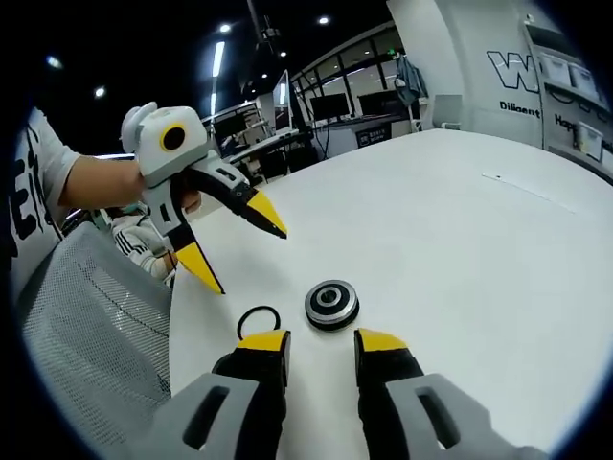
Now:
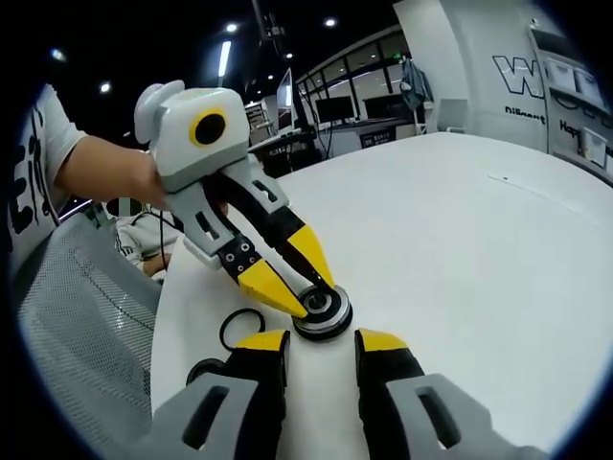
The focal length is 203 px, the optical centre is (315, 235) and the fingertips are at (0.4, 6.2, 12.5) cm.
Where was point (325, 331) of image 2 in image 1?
[335, 321]
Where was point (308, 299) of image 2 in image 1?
[320, 294]
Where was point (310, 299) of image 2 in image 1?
[322, 294]
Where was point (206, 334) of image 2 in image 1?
[224, 331]
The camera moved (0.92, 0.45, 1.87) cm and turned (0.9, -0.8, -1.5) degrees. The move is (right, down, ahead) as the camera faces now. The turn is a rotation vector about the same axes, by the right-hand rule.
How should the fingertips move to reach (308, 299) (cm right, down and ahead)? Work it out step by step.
In image 1: (320, 294)
Lens distortion: small
Corrected for the turn = (320, 294) rotated by (-0.9, 0.8, 1.5) degrees = (321, 298)
Shift in x = 321 − 308 = 13 px
Pixels from centre = 321 − 315 = 6 px
Depth = (focal length × move right − pixels from centre × move ahead) / shift = (203 × 0.92 − 6 × 1.87) / 13 = (186.76 − 11.22) / 13 = 175.54 / 13 = 13.5 cm
Right of the camera ≈ -0.4 cm
Down from the camera ≈ 4.4 cm
Offset = (right, down, depth) − fingertips = (-0.4, 4.4, 13.5) − (0.4, 6.2, 12.5) = (-0.8, -1.8, 1.0) cm
Would the fingertips close on that exact spot? maybe
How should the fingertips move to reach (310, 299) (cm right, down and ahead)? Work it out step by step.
In image 1: (322, 294)
Lens distortion: small
Corrected for the turn = (322, 294) rotated by (-0.9, 0.8, 1.5) degrees = (323, 298)
Shift in x = 323 − 310 = 13 px
Pixels from centre = 323 − 315 = 8 px
Depth = (focal length × move right − pixels from centre × move ahead) / shift = (203 × 0.92 − 8 × 1.87) / 13 = (186.76 − 14.96) / 13 = 171.8 / 13 = 13.2 cm
Right of the camera = (x − centre x) × depth / focal length = (310 − 315) × 13.2 / 203 = -0.3 cm
Down from the camera = (y − centre y) × depth / focal length = (299 − 235) × 13.2 / 203 = 4.2 cm
Offset = (right, down, depth) − fingertips = (-0.3, 4.2, 13.2) − (0.4, 6.2, 12.5) = (-0.7, -2.0, 0.7) cm
Would the fingertips close on that exact spot? no
